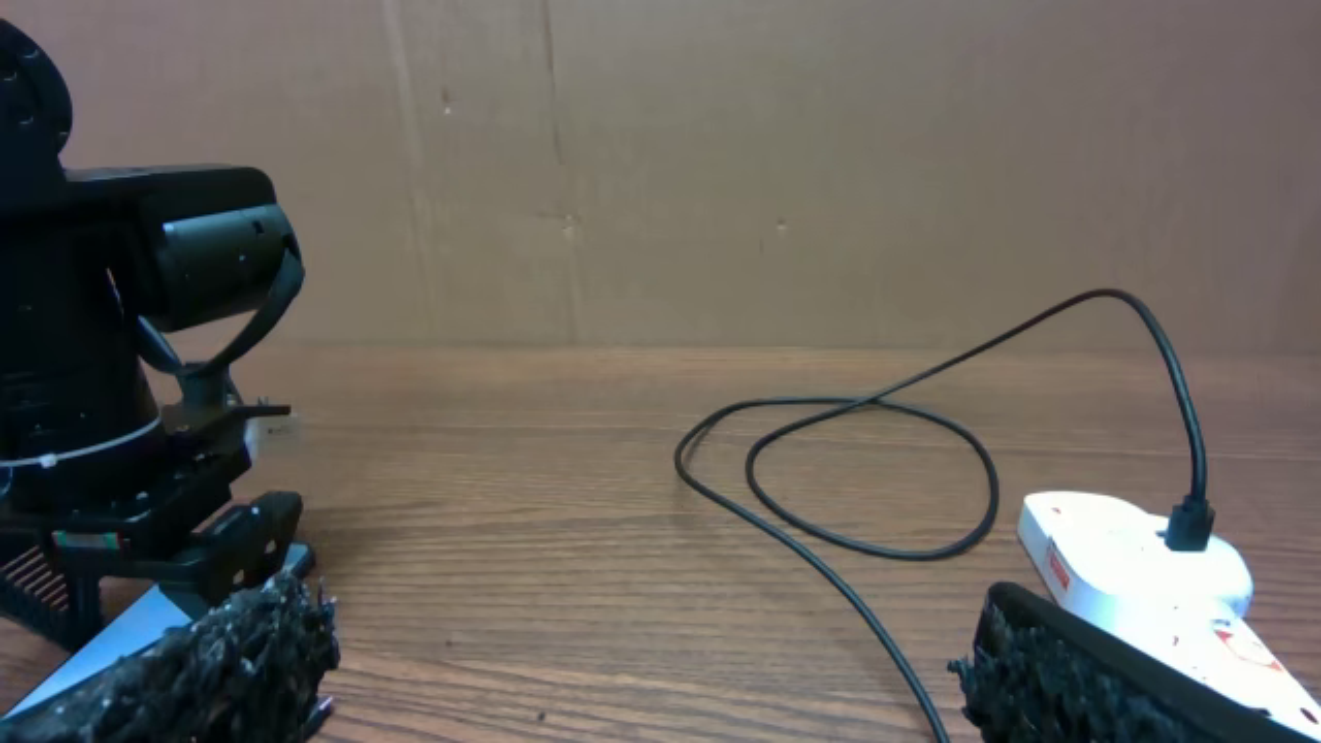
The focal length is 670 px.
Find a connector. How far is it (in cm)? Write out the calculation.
Pixel: (1194, 514)
Endpoints: (1182, 549), (1199, 500)
Size in the image = sqrt((1199 - 1182)**2 + (549 - 500)**2) = 52 px
Real size ~ 2.3 cm
Depth = focal length * real size / size in the image = 670 * 2.3 / 52 = 29.6 cm
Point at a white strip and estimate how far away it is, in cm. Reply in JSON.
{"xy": [48, 461], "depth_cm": 26.0}
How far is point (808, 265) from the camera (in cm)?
58.6
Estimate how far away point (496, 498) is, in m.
0.431
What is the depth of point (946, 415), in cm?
49.2
